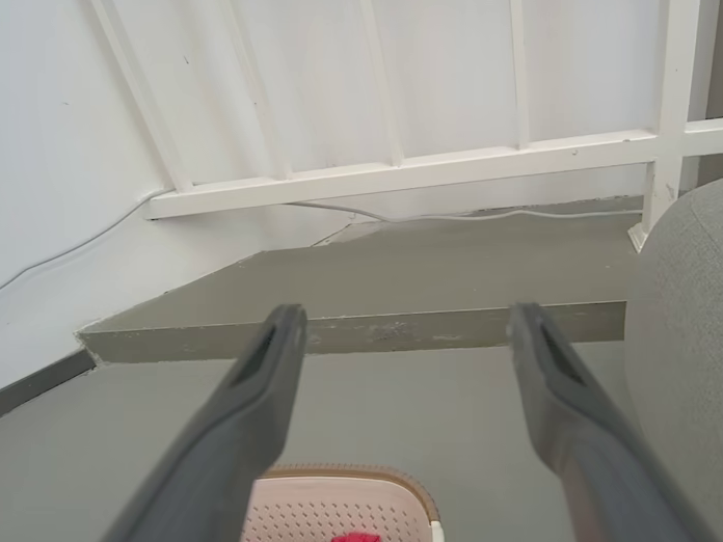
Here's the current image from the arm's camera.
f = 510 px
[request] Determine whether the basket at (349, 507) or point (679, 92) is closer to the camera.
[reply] basket at (349, 507)
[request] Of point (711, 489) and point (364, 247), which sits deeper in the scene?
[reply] point (364, 247)
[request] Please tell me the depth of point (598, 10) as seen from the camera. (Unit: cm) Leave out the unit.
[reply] 81.5
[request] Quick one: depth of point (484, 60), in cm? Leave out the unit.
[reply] 89.5
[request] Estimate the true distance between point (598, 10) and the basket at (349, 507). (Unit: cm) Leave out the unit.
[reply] 84.1
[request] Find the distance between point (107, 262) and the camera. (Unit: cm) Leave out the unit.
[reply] 91.0
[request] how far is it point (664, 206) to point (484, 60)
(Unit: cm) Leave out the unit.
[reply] 39.9
